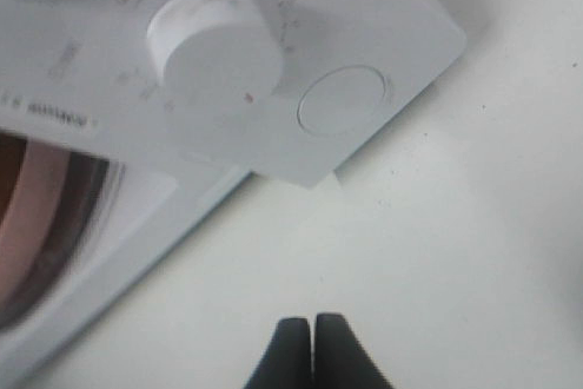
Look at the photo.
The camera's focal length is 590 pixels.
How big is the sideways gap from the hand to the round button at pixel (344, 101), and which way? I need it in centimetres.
2.0cm right

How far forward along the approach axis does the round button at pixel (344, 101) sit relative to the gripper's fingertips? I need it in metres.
0.122m

